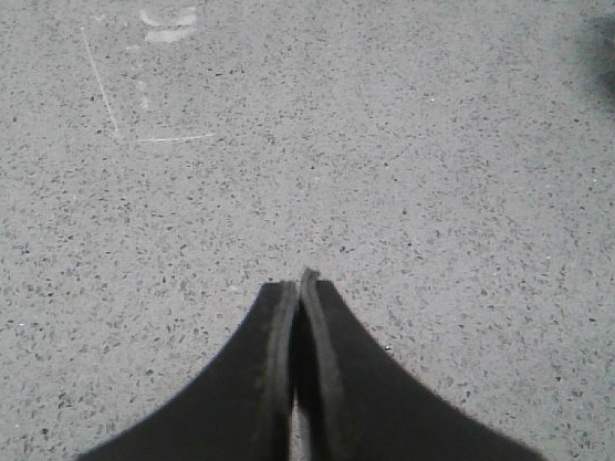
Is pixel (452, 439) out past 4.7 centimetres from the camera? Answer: yes
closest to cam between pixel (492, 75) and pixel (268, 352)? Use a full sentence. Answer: Between pixel (492, 75) and pixel (268, 352), the one more in the foreground is pixel (268, 352).
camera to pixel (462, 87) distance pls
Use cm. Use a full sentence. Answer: From the viewpoint of this photo, pixel (462, 87) is 33.7 centimetres away.
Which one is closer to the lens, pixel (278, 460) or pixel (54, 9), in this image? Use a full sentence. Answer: Of the two, pixel (278, 460) and pixel (54, 9), the one nearest the camera is pixel (278, 460).
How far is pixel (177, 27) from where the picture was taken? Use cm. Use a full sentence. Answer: Seen from the camera, pixel (177, 27) lies at a depth of 35.5 centimetres.
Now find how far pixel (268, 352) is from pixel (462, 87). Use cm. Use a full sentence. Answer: The direct distance between pixel (462, 87) and pixel (268, 352) works out to 28.9 centimetres.
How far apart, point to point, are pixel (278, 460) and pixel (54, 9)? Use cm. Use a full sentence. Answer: A straight line from pixel (278, 460) to pixel (54, 9) would be 37.6 centimetres long.
